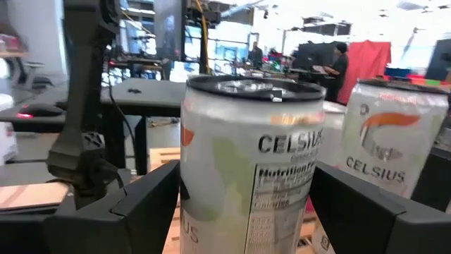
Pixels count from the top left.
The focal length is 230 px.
Is the tall can near (252, 117) higher or lower than the gripper's aim point in the wrist camera, and by what distance in cm? A rough figure will do.
Offset is 3 centimetres up.
